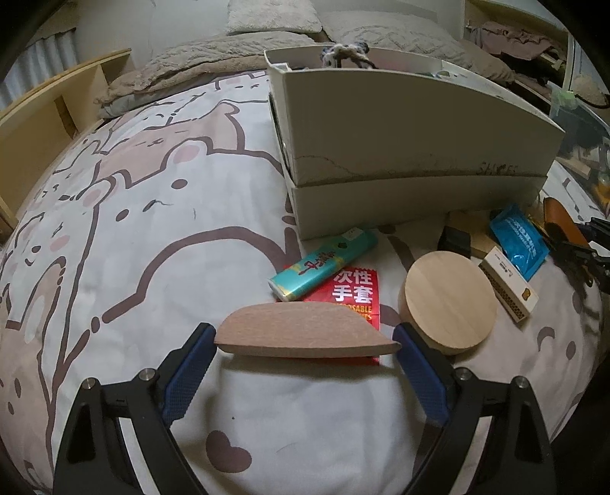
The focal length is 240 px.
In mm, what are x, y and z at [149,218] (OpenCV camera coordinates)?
(-157, -44, 199)

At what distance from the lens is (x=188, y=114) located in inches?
15.56

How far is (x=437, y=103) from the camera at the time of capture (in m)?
0.09

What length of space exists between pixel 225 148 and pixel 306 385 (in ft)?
0.94

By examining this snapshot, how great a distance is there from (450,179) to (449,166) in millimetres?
11

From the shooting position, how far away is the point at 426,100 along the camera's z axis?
93 mm

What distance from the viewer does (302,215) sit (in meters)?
0.15

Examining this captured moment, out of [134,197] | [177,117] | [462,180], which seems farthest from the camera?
[177,117]

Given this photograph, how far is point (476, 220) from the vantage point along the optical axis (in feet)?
0.54

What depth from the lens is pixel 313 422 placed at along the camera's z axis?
98 millimetres

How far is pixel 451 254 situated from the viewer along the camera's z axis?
0.13 metres

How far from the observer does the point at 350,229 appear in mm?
170

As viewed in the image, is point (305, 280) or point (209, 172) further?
point (209, 172)

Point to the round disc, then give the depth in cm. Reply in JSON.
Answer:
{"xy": [450, 300], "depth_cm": 11.5}

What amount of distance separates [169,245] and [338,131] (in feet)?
0.52

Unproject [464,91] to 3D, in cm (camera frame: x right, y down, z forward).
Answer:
(9.5, -10.0, 8.5)

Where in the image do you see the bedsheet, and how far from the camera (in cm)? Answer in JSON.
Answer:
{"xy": [152, 248], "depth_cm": 17.5}

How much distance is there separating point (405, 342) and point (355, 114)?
0.372 feet

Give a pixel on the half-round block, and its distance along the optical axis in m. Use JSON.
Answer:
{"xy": [305, 331], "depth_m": 0.105}

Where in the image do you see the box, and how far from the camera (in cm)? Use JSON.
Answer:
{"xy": [400, 126], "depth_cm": 10.8}

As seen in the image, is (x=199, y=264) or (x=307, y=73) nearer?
(x=307, y=73)
